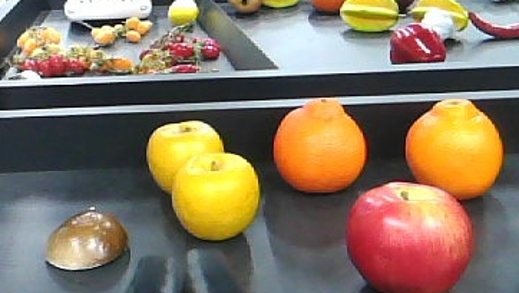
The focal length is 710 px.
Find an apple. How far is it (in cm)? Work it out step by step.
Location: (407, 229)
Edges: (346, 241), (472, 241)
Span in the image = 472 - 346 = 126 px
True span ~ 9.5 cm
Distance from the camera = focal length * true span / span in the image = 710 * 9.5 / 126 = 53.5 cm
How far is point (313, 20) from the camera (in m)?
1.43
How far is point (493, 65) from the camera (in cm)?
90.8
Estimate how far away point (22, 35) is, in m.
1.29
